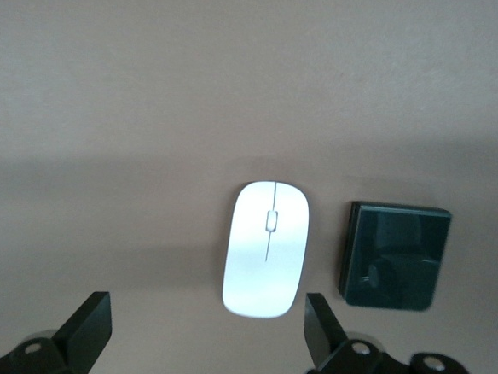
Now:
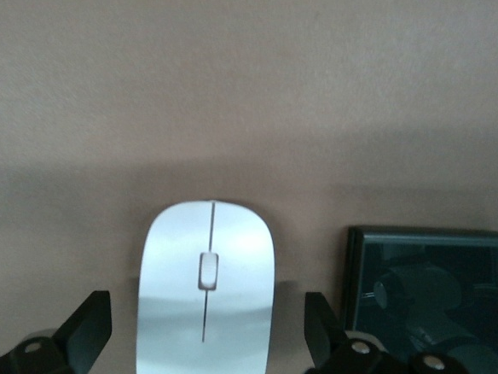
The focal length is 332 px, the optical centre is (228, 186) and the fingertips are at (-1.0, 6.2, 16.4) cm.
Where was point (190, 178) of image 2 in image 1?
[260, 167]
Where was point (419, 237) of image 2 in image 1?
[394, 209]
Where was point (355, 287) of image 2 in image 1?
[351, 244]
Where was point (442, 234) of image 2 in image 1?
[407, 208]
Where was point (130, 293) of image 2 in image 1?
[221, 238]
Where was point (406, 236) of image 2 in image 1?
[385, 208]
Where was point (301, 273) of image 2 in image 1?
[320, 229]
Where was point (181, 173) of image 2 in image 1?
[254, 164]
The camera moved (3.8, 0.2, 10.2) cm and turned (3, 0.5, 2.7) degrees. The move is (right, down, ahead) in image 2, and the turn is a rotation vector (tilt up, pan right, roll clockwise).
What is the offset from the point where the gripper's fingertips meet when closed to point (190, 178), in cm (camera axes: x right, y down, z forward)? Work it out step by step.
Match in image 1: (260, 167)
Lens distortion: small
Corrected for the turn = (260, 167) rotated by (-3, -0.5, -2.7) degrees = (257, 183)
Parallax in x = 257 - 190 = 67 px
Pixels from centre = 257 - 228 = 29 px
Depth = (focal length * move right - pixels from centre * move ahead) / parallax = (332 * 3.8 - 29 * 10.2) / 67 = (1261.6 - 295.8) / 67 = 965.8 / 67 = 14.4 cm
Right of the camera = (x - centre x) * depth / focal length = (190 - 228) * 14.4 / 332 = -1.6 cm
Down from the camera = (y - centre y) * depth / focal length = (178 - 186) * 14.4 / 332 = -0.3 cm
From the fingertips = (right, down, depth) - fingertips = (-1.6, -0.3, 14.4) - (-1.0, 6.2, 16.4) = (-0.6, -6.5, -2.0) cm
Is that point where the fingertips would close? no
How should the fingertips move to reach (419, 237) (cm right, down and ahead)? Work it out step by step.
Match in image 1: (394, 209)
Lens distortion: small
Corrected for the turn = (394, 209) rotated by (-3, -0.5, -2.7) degrees = (392, 219)
Parallax in x = 392 - 419 = -27 px
Pixels from centre = 392 - 228 = 164 px
Depth = (focal length * move right - pixels from centre * move ahead) / parallax = (332 * 3.8 - 164 * 10.2) / (-27) = (1261.6 - 1672.8) / (-27) = -411.2 / (-27) = 15.2 cm
Right of the camera: about 8.9 cm
Down from the camera: about 2.4 cm
From the fingertips = (right, down, depth) - fingertips = (8.9, 2.4, 15.2) - (-1.0, 6.2, 16.4) = (9.9, -3.8, -1.2) cm
Is that point where the fingertips would close? no
